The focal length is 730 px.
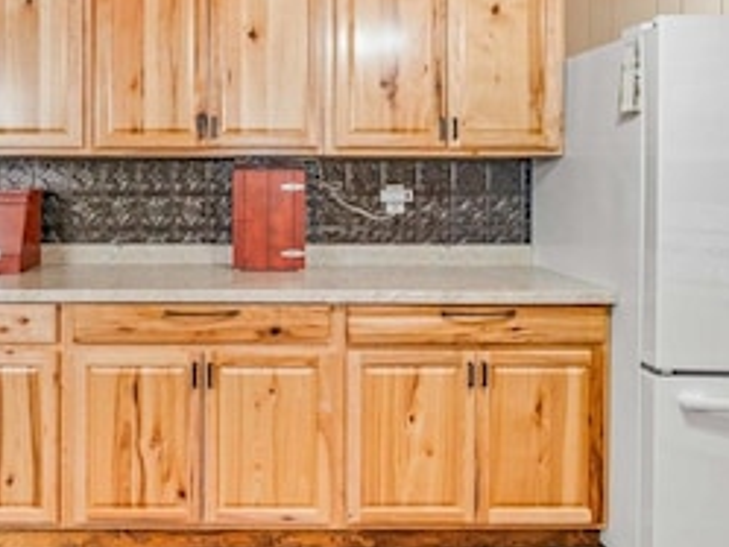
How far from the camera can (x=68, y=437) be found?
91.9 inches

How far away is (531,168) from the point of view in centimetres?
318

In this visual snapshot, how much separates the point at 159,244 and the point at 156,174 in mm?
291

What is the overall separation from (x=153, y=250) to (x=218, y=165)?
441 millimetres

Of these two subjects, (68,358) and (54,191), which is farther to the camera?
(54,191)

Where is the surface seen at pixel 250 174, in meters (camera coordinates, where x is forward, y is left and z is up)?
(2.73, 0.46, 0.39)

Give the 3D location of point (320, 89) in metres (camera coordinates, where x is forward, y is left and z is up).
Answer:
(2.69, 0.19, 0.70)

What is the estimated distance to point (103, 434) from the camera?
7.74ft

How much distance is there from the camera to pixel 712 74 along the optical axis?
2.31m

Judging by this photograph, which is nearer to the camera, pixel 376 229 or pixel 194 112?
pixel 194 112

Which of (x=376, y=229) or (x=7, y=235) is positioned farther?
(x=376, y=229)

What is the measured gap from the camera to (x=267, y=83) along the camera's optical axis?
2658 mm

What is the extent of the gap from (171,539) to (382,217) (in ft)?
4.82

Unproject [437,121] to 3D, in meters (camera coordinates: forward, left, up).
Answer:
(2.80, -0.24, 0.59)

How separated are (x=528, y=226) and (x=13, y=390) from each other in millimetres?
2129

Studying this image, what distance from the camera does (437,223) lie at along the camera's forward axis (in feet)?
10.3

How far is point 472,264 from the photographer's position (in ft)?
10.3

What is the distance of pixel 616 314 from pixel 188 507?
5.08ft

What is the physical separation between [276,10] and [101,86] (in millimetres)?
723

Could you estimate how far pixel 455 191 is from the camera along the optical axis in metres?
3.14

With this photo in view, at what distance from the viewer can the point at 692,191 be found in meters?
2.36
